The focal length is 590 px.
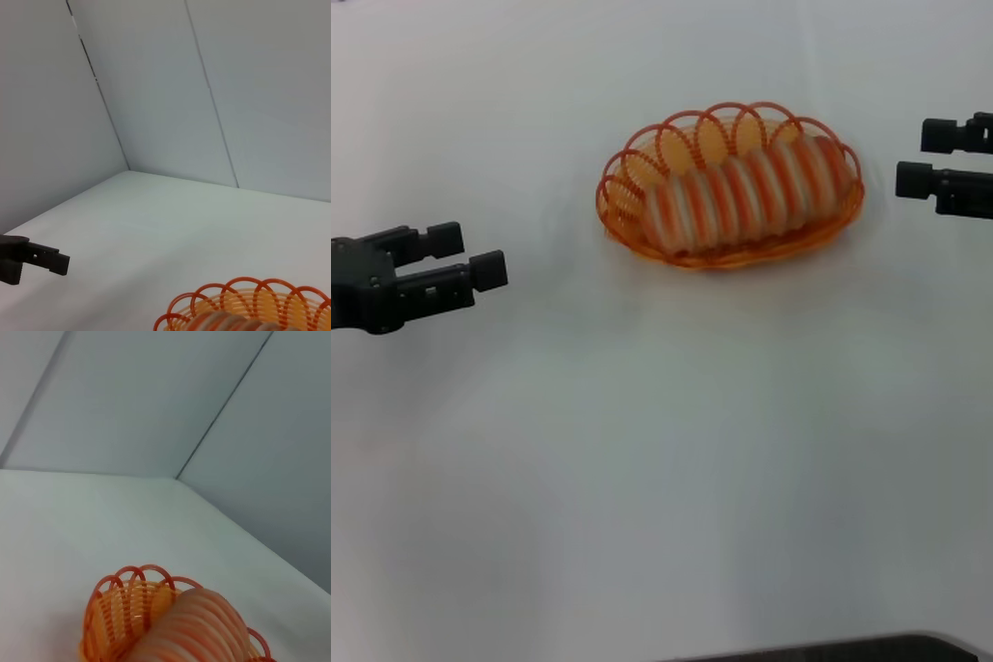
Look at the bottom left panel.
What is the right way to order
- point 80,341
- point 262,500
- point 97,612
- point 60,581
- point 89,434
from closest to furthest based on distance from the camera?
point 97,612, point 60,581, point 80,341, point 89,434, point 262,500

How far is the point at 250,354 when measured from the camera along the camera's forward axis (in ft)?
2.681

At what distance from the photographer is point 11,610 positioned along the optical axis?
38.0 cm

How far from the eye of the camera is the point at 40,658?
355 mm

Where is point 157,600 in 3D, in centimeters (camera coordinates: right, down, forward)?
(-0.5, 7.3, 41.4)

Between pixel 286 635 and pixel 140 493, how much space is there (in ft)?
0.821

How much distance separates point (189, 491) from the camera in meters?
0.873

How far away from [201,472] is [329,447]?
189 mm

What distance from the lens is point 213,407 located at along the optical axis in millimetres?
834

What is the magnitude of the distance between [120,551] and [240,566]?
20.3 cm

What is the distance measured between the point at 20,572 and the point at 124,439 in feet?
1.035

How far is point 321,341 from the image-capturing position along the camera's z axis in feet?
2.596

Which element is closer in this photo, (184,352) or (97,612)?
(97,612)

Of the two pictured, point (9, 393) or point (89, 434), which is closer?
point (9, 393)

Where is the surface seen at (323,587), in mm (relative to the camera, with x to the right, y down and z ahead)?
(220, 128, 836)

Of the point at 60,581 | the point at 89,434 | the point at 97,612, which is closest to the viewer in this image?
the point at 97,612

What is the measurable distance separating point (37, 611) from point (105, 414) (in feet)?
0.996

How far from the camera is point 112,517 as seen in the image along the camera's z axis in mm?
610

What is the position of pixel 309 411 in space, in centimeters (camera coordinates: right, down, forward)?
(19.7, -11.7, 80.9)

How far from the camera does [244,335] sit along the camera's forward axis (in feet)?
2.523

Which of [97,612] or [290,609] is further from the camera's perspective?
[290,609]

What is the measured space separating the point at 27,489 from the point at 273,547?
42.1 centimetres

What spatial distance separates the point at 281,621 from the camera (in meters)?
0.619
